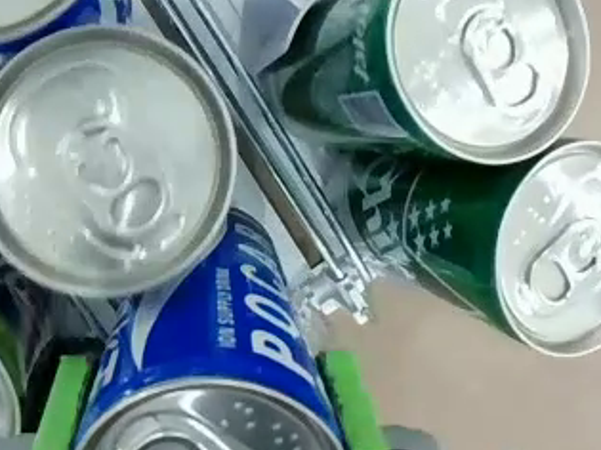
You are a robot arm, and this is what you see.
### Which of the spot at column 103, row 184 and the spot at column 352, row 111 is at the front, depth-wise?
the spot at column 103, row 184

### I need to know which is nearer the camera, the spot at column 538, row 42 or the spot at column 102, row 128.
the spot at column 102, row 128

### Please tell me the depth of the spot at column 279, row 107 as seen from the camera. (Unit: centimetres)
25.2 cm

### I'd like the distance from the camera to the spot at column 508, row 90. (Unit: centimetres)
14.6 cm

### Give me the range from the camera to the spot at column 12, row 386. (Unit: centimetres)
14.2 cm

